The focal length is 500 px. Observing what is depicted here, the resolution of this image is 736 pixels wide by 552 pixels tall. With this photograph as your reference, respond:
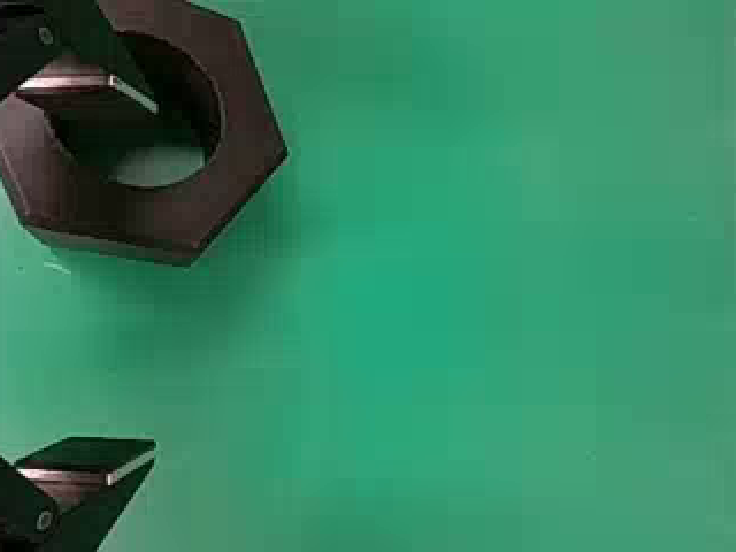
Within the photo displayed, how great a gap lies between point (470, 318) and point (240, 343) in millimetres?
126

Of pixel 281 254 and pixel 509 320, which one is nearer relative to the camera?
pixel 281 254

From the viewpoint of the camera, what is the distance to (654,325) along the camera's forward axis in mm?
333

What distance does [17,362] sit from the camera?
0.201m

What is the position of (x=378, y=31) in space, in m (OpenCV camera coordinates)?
(0.006, -0.133, 0.270)

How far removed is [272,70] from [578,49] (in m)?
0.209

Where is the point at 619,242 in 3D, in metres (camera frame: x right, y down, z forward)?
(0.169, -0.022, 0.326)

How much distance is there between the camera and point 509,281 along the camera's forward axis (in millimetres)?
290

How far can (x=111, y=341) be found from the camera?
213 millimetres

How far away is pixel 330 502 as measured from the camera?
0.240m

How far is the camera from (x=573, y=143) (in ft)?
1.043

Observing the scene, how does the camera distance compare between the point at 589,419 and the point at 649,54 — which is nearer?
the point at 589,419

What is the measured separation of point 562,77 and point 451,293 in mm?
167

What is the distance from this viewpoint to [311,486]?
23.8 cm

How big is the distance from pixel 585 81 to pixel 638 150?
2.46 inches

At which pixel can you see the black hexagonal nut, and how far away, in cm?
[159, 219], 17.5 cm

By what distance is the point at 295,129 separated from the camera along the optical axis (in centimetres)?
24.9

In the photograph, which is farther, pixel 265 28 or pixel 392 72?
pixel 392 72
